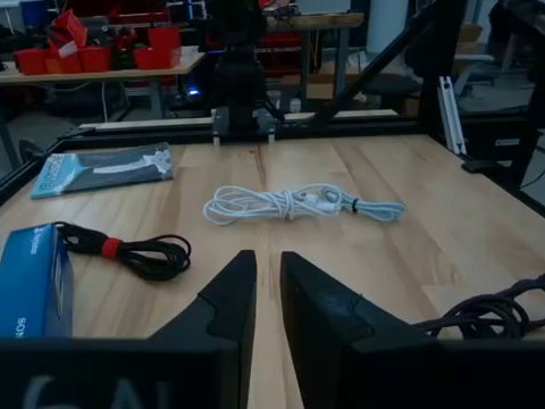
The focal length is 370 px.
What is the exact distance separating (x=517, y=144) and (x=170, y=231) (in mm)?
743

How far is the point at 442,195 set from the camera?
1.751 ft

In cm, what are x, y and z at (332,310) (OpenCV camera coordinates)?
(1.1, 2.0, 7.1)

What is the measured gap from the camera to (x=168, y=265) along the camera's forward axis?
1.226ft

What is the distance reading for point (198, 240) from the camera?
43.7cm

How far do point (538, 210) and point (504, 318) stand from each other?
0.910ft

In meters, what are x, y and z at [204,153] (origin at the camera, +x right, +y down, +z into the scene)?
(-0.129, -0.095, 0.688)

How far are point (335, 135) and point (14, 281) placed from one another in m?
0.632

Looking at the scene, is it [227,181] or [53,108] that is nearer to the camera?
[227,181]

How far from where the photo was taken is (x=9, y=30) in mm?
2853

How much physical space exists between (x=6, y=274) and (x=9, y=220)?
26.5 cm

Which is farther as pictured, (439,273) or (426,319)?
(439,273)

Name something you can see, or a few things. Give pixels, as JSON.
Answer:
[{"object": "white cable", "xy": [283, 205]}, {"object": "black-and-red cable", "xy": [130, 251]}]

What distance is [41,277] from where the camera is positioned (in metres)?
0.269

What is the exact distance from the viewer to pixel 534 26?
728 mm

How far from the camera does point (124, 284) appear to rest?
1.200 ft

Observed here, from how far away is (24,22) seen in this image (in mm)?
3534

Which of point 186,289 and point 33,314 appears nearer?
point 33,314
